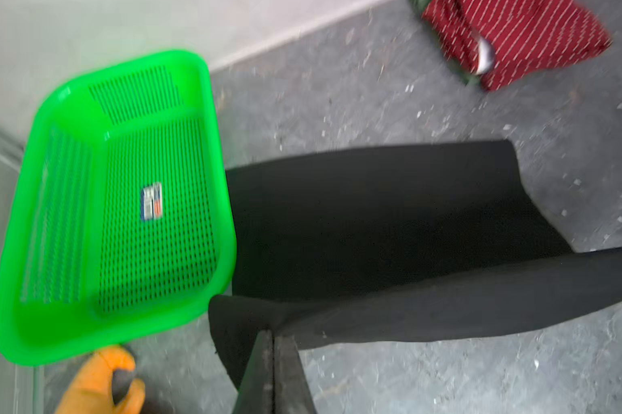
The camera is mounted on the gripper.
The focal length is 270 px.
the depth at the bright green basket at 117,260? 39.3 cm
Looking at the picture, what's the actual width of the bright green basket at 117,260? 26.6 cm
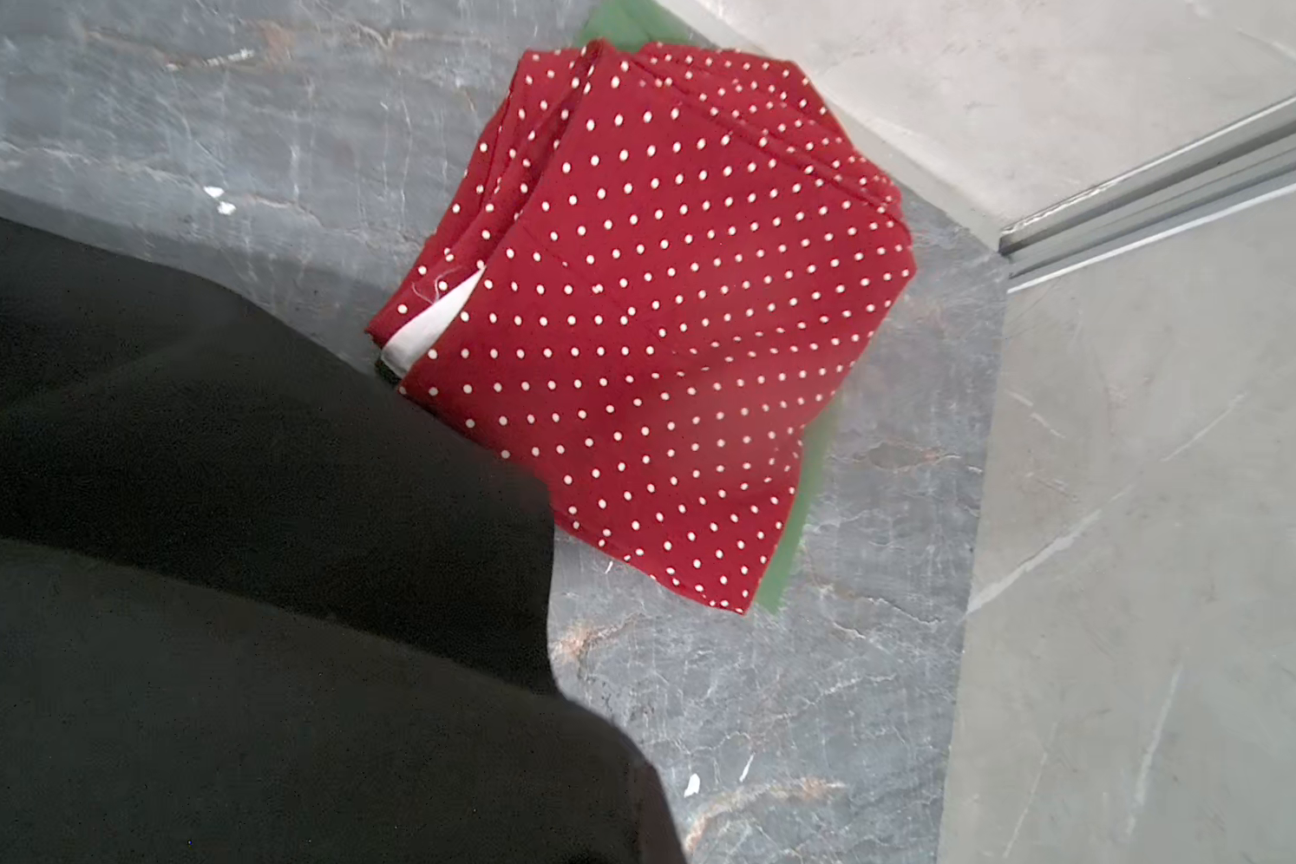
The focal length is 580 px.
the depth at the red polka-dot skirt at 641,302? 25.0 cm
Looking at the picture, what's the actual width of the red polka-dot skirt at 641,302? 19.2 cm
